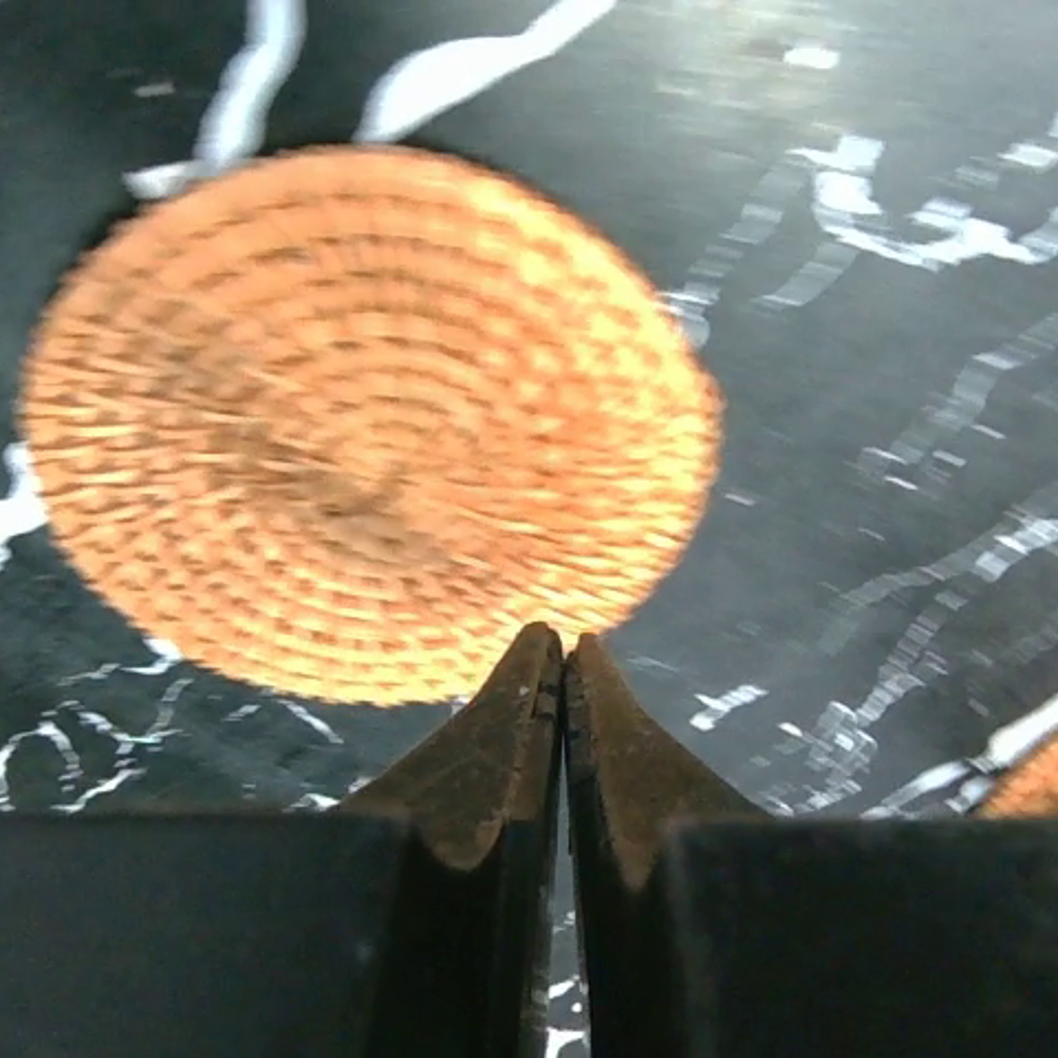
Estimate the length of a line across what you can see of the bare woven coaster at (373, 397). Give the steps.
True size ≈ 9.6 cm
Edge pixels: (72, 560), (654, 291)
Size in pixels = sqrt((654 - 72)^2 + (560 - 291)^2) = 641 px
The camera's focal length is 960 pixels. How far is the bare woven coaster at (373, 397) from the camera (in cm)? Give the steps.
Depth = focal length * true size / size in pixels = 960 * 9.6 / 641 = 14.4 cm
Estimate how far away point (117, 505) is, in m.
0.140
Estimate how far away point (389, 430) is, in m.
0.141
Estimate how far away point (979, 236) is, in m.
0.140
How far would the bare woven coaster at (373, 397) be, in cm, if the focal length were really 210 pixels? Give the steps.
Depth = focal length * true size / size in pixels = 210 * 9.6 / 641 = 3.1 cm
